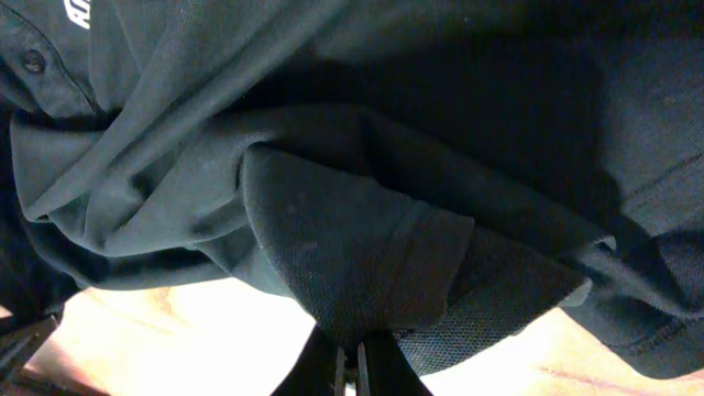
Question: Is point (576,111) or point (263,378) the nearer one?
Answer: Point (576,111)

Question: Distance from point (576,111) to point (656,196)? A rough figure will do.
Answer: 4 cm

Question: Compare the depth of point (546,62) and point (609,325). Which is farther?
Answer: Point (609,325)

Question: Between point (624,298) and point (675,180), how far is it? A rough figure will do.
Answer: 5 cm

Question: Estimate the distance that separates point (546,62) and point (609,325). A rough figure will do.
Answer: 11 cm

